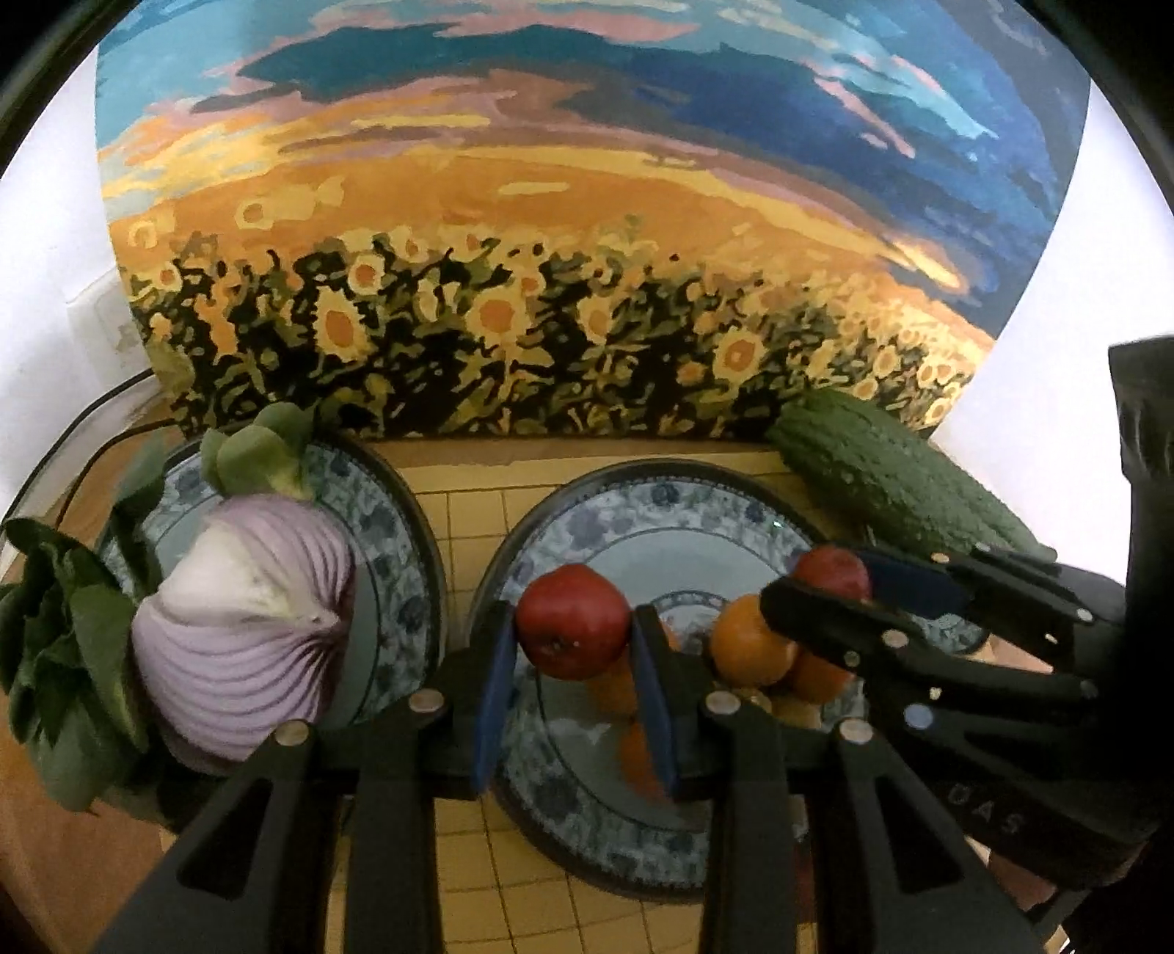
Query: Can I get the width of the red apple @ (572, 617), in inches?
Result: 1.2
Query: Work out how far the red apple @ (572, 617) is from the blue-patterned fruit plate @ (397, 624). Measure in inches.
Result: 2.9
Query: Hey, which is nearer the camera, the red apple @ (572, 617) or the blue-patterned fruit plate @ (397, 624)?
Result: red apple
